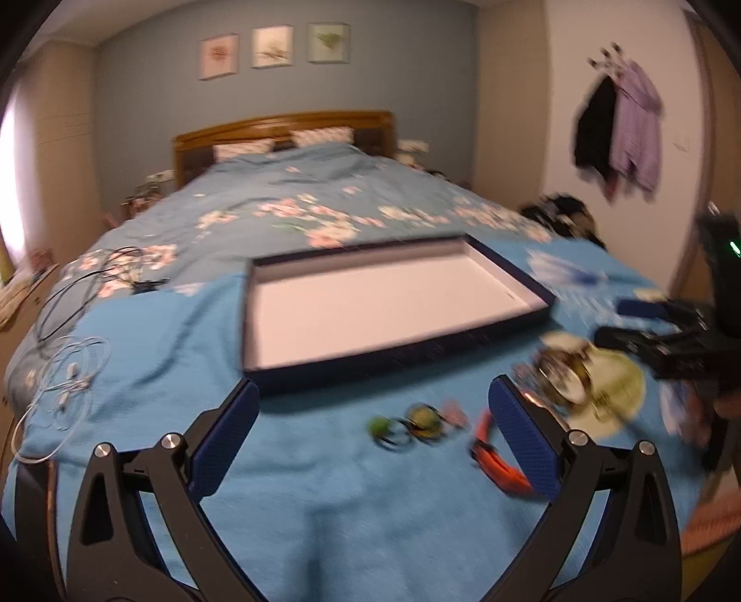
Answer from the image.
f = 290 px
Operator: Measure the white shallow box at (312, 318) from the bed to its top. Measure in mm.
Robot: 29 mm
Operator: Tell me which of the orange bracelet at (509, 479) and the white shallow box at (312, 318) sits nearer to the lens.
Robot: The orange bracelet
